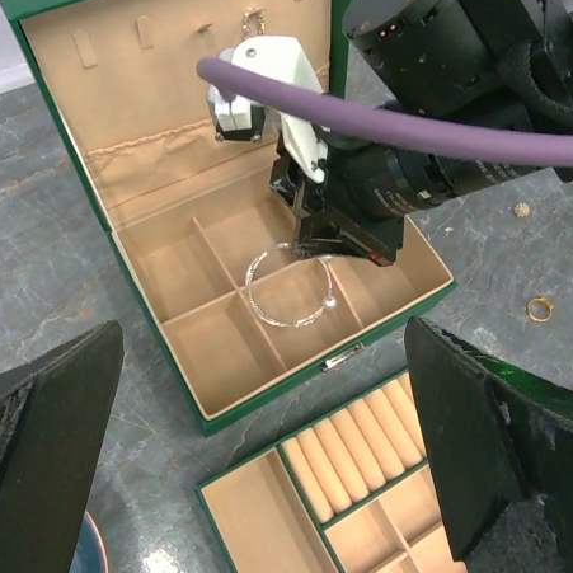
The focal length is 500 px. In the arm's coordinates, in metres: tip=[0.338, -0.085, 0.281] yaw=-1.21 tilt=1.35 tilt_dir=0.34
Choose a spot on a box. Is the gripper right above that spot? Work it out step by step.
Box: pixel (114, 38)
Going straight down, the gripper lands at: (248, 451)
Error right in the picture ≈ -0.090 m
Error up in the picture ≈ 0.222 m
Picture right, in the arm's axes = (cos(yaw), sin(yaw)) = (cos(-1.21), sin(-1.21)) = (0.353, -0.936)
Picture up, in the arm's axes = (-sin(yaw), cos(yaw)) = (0.936, 0.353)
Move = error right × picture right + error up × picture up = -0.090 × (0.353, -0.936) + 0.222 × (0.936, 0.353) = (0.176, 0.163) m
Target = tip + move = (0.338, -0.085) + (0.176, 0.163) = (0.514, 0.078) m
Length of the move = √(0.176² + 0.163²) = 0.240 m
Lined up (within 0.02 m)? 0.240 ≥ 0.02, so no
